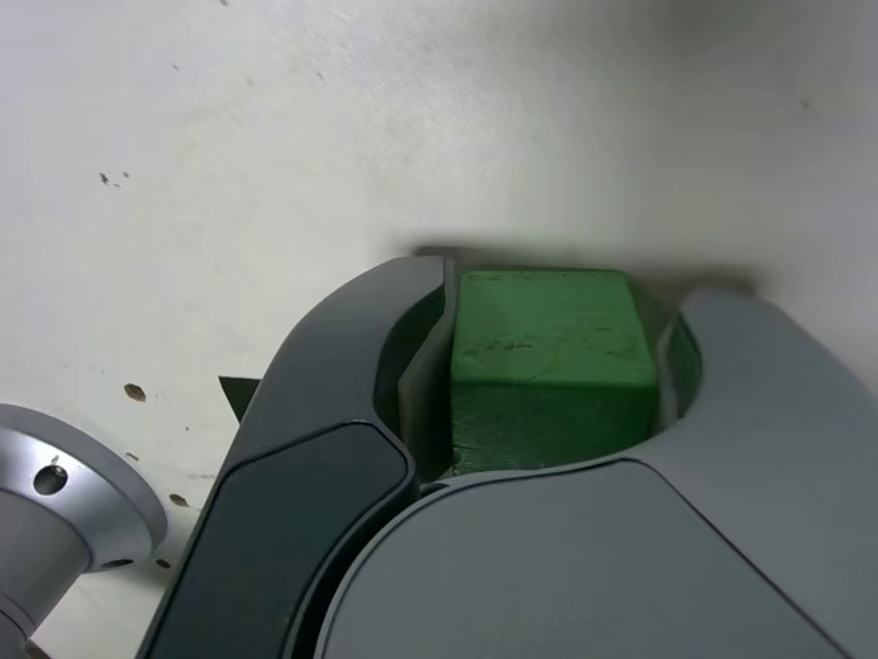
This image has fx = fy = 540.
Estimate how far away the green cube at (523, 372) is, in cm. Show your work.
Actual size ≈ 3.7 cm
Opposite edges: (450, 372), (656, 372)
Size in the image = 656 - 450 = 206 px
Depth = focal length × actual size / size in the image = 540 × 3.7 / 206 = 9.7 cm
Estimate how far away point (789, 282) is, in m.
0.117
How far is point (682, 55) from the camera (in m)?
0.095
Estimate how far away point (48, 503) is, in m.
0.223
